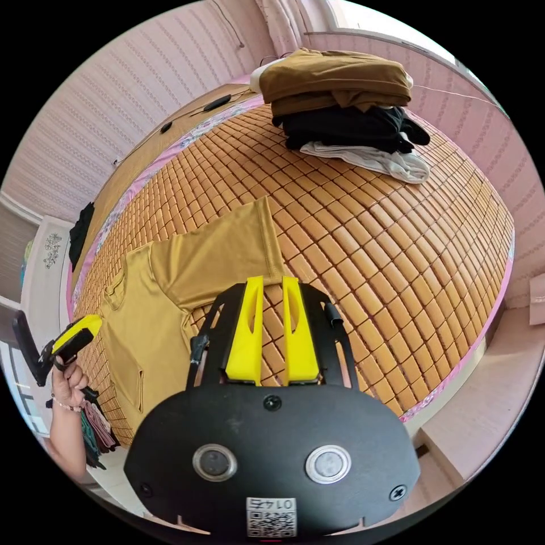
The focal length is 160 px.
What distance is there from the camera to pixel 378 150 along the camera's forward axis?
0.19 m

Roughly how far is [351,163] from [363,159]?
0.082 ft

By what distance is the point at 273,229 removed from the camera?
218 millimetres

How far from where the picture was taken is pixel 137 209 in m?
0.36

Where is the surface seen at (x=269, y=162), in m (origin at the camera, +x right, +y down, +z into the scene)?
(-0.007, -0.216, 0.253)

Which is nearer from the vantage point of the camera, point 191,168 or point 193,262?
point 193,262

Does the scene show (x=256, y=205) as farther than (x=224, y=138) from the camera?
No

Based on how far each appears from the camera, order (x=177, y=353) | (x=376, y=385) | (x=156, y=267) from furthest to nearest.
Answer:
(x=156, y=267) > (x=177, y=353) > (x=376, y=385)

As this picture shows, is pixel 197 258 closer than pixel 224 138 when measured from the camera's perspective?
Yes

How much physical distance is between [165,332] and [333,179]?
381 mm

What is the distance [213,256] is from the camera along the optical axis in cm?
23.5

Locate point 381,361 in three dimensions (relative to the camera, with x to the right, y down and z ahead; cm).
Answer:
(13.1, 10.1, 15.0)

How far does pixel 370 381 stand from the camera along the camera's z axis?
5.83 inches

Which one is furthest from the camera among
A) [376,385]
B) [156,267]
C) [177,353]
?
[156,267]

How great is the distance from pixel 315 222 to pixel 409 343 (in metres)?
0.20

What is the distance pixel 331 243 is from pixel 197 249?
20.8 cm

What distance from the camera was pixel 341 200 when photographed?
0.667 ft

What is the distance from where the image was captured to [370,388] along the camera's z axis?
5.76 inches

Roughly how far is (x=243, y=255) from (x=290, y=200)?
10.9 centimetres

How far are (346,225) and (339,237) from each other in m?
0.02

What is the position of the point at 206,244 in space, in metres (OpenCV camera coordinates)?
(-0.109, -0.055, 0.244)

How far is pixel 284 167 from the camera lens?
0.798ft

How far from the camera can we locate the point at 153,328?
242mm
